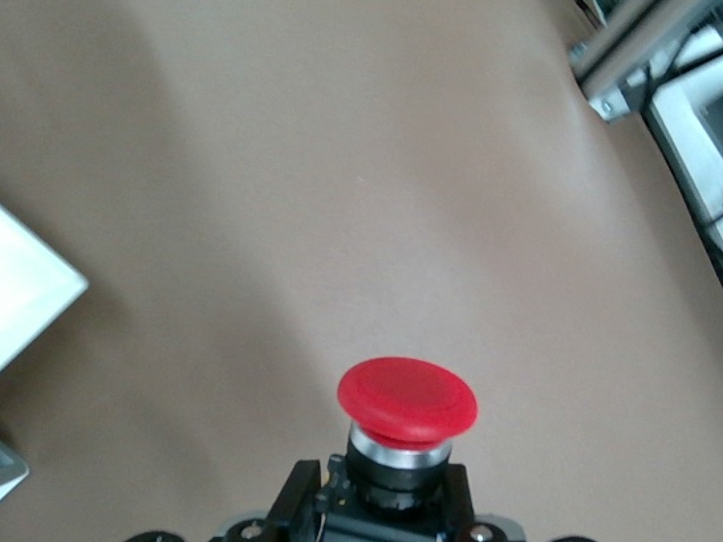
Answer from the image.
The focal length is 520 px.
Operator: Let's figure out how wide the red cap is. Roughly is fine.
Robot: Just about 4 centimeters.
